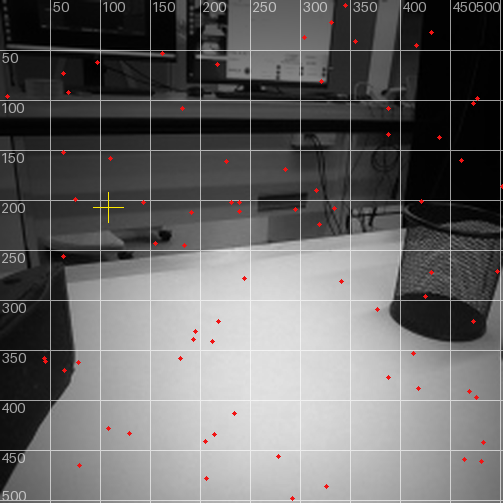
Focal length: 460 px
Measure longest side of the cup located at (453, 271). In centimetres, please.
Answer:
about 12.4 cm
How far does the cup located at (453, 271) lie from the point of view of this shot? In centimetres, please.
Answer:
about 36.2 cm
